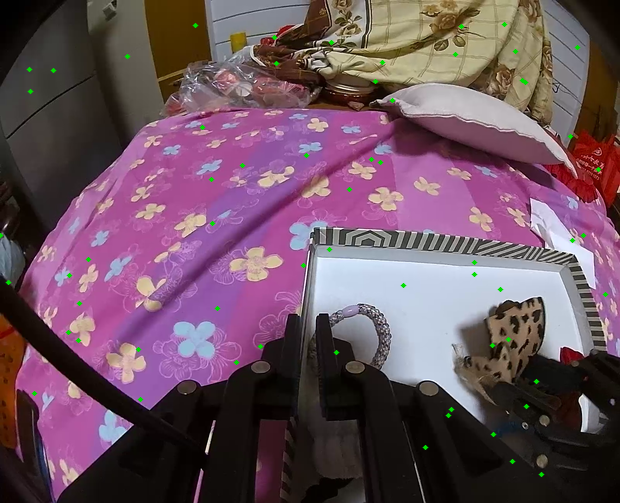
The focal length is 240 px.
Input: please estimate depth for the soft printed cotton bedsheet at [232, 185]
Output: About 11.1 in from the camera.
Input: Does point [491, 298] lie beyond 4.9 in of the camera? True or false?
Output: true
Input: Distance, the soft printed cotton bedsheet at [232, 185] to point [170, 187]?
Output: Approximately 4.2 in.
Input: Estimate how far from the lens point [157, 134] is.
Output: Somewhere near 15.4 in.
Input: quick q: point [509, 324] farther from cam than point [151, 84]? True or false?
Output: false
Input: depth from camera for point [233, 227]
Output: I'd estimate 8.2 in.
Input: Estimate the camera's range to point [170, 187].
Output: Around 11.5 in.
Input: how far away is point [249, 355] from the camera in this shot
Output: About 6.2 in from the camera.
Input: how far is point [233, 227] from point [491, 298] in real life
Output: Roughly 9.8 in.
